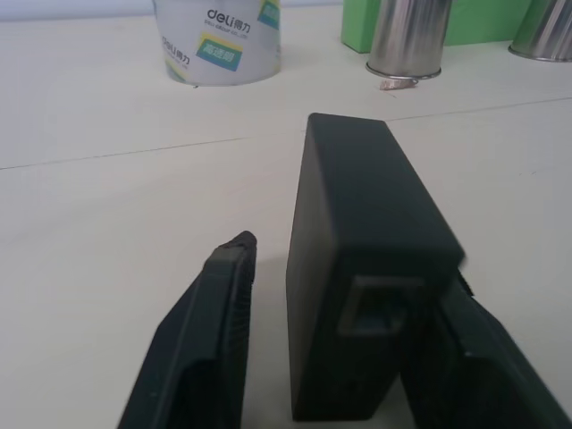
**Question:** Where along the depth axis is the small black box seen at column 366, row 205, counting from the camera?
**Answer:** Maybe 2.5 inches.

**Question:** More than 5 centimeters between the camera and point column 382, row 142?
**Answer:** Yes.

